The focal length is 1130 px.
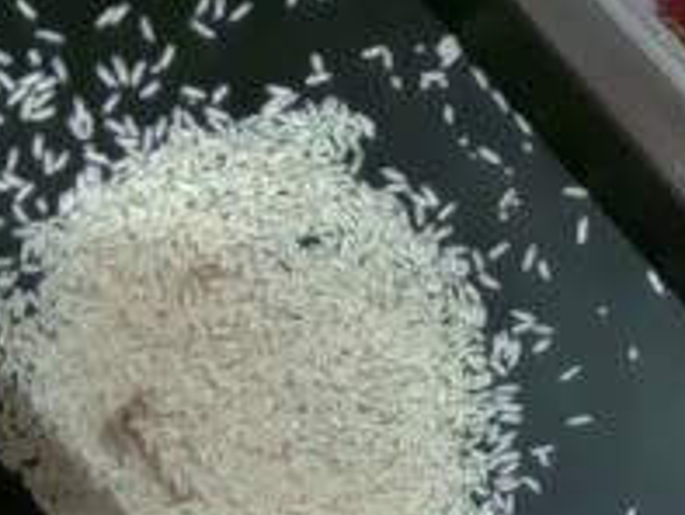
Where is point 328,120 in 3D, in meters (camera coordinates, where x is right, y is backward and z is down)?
(-0.002, -0.314, -0.036)

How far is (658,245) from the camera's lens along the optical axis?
0.306 metres

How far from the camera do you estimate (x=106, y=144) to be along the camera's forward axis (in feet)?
1.039

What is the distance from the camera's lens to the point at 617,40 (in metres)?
0.298

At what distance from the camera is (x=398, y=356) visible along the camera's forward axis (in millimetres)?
311

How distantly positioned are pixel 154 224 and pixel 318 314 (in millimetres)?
49

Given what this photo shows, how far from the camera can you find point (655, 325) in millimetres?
308

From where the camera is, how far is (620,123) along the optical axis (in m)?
0.302

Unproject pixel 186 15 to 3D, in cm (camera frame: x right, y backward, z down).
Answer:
(-3.9, -31.7, -6.2)

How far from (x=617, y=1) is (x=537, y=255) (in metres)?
0.076

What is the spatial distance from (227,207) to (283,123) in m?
0.027

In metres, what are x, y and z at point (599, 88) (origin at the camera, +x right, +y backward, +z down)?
(0.070, -0.305, -0.045)

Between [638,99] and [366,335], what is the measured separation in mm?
97

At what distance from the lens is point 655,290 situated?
0.309 metres

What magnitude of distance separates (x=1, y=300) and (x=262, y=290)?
6.9 centimetres

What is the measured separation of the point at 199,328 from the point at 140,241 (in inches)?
1.09

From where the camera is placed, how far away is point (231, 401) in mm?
313

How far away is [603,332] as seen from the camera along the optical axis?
30.9 centimetres
